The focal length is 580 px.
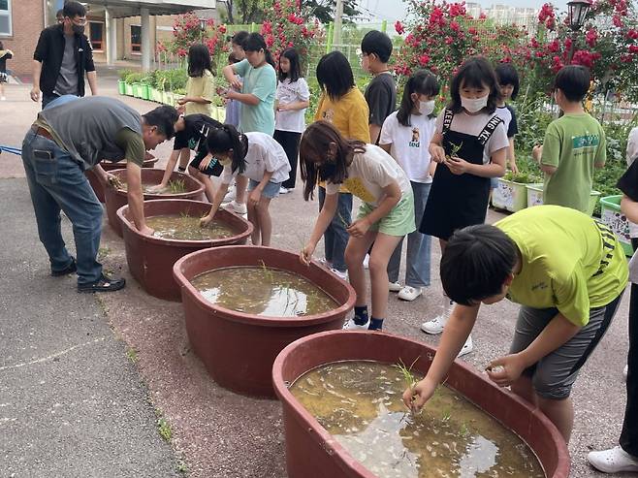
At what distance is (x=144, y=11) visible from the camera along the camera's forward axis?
21.1m

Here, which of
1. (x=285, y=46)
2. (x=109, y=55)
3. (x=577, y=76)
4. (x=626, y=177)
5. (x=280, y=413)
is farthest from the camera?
(x=109, y=55)

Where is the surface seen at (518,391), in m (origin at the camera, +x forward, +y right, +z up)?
(2.27, 0.78, -0.60)

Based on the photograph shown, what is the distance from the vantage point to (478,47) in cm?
834

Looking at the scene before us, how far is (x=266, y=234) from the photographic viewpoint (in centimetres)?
430

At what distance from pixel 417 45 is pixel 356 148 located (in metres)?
6.25

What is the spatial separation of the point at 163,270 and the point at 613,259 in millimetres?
2598

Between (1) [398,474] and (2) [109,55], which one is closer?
(1) [398,474]

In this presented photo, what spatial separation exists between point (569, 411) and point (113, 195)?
379 cm

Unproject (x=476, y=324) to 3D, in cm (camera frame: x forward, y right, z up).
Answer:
(377, 103, -56)

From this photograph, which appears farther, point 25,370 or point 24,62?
point 24,62

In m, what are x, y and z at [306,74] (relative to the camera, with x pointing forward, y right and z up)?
(12.60, -0.26, 3.59)

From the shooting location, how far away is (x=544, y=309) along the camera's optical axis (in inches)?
81.8

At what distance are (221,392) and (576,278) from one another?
5.67 ft

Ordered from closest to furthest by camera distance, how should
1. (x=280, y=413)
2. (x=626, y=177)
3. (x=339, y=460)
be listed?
(x=339, y=460), (x=626, y=177), (x=280, y=413)

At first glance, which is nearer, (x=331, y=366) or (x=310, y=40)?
(x=331, y=366)

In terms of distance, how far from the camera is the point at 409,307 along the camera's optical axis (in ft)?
12.9

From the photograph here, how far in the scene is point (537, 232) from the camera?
1786 millimetres

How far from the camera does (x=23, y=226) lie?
16.6 ft

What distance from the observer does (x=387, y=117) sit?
4000 millimetres

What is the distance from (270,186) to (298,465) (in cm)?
246

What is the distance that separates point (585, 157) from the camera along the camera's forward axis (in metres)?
3.48

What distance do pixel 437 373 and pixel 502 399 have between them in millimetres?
373
